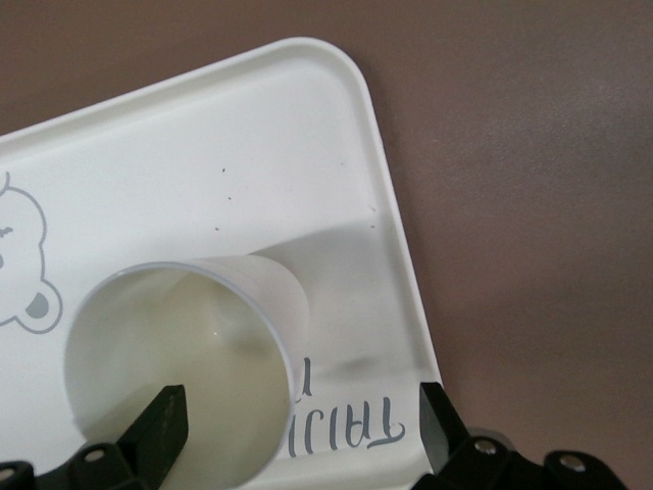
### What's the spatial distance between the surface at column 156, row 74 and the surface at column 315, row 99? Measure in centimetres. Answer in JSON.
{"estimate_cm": 8.5}

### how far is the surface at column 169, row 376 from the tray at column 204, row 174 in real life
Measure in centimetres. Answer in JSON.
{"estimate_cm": 9.8}

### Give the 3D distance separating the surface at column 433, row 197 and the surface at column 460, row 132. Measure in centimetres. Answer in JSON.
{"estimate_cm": 3.3}

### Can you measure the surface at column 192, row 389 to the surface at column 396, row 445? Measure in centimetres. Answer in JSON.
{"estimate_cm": 10.5}

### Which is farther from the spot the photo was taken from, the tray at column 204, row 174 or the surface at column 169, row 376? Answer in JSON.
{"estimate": "tray at column 204, row 174"}

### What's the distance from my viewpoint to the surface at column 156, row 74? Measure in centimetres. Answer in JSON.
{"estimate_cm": 20.0}

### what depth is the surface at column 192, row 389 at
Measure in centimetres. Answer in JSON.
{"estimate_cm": 17.4}

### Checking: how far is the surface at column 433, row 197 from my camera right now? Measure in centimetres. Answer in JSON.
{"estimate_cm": 19.0}

